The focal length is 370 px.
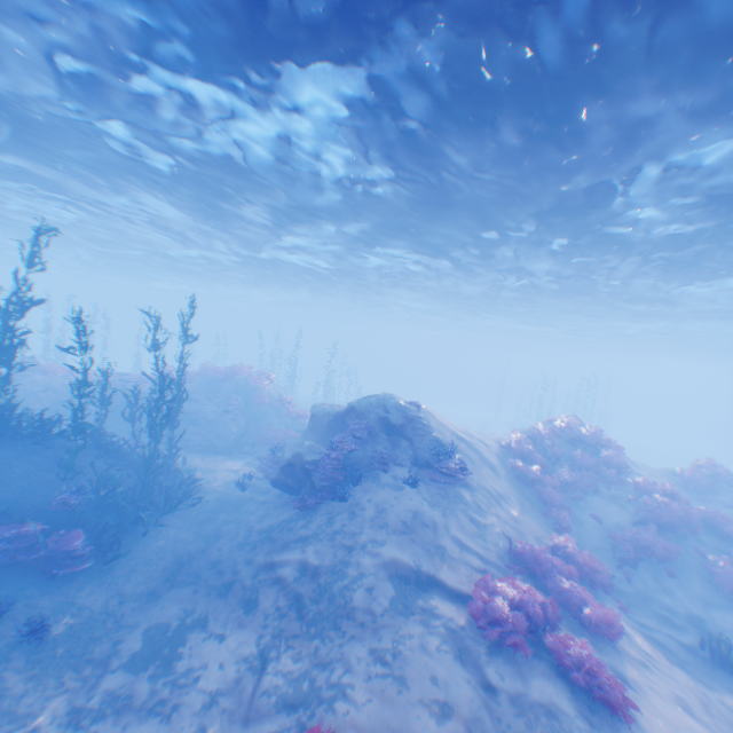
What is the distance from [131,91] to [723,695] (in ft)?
73.2

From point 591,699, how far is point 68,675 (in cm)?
1018

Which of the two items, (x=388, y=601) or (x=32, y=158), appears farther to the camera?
(x=32, y=158)

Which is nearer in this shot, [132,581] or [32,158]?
[132,581]

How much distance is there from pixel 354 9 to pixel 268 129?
5175 millimetres

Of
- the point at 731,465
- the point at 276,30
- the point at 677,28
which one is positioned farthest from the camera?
the point at 731,465

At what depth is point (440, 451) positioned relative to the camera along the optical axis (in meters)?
12.0

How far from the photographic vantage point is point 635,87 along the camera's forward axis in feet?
26.4

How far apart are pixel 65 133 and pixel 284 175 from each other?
790cm

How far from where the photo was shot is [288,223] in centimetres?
1967

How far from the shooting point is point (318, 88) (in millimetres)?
9398

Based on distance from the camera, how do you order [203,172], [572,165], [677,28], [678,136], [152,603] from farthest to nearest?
[203,172] > [572,165] > [678,136] > [152,603] > [677,28]

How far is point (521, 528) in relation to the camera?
38.7 feet

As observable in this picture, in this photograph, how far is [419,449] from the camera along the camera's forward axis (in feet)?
42.5

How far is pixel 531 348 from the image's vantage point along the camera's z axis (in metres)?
69.7

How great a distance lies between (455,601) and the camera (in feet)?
27.7

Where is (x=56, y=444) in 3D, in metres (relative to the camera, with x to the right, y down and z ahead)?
(-9.94, 2.52, 11.76)

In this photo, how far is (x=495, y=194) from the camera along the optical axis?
13508mm

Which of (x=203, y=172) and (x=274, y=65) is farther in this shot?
(x=203, y=172)

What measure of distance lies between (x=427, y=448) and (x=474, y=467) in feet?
6.98

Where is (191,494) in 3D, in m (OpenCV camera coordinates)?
(-6.38, 4.67, 13.39)

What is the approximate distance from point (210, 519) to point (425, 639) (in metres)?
7.73

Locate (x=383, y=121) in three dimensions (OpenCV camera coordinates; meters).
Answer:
(0.47, -6.90, 10.34)
